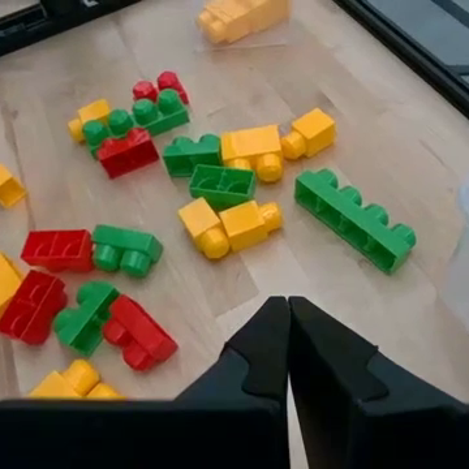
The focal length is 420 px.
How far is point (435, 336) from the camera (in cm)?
35.5
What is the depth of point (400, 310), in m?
0.370
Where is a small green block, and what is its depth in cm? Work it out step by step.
Location: (127, 249)
Edge pixels: (95, 245), (157, 258)
Span in the image = sqrt((157 - 95)**2 + (258 - 245)**2) = 63 px
Physical span ~ 6.3 cm
Depth = focal length * physical span / span in the image = 420 * 6.3 / 63 = 42.0 cm
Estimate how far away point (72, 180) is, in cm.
50.1
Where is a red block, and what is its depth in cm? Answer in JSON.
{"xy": [133, 331], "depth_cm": 36.0}
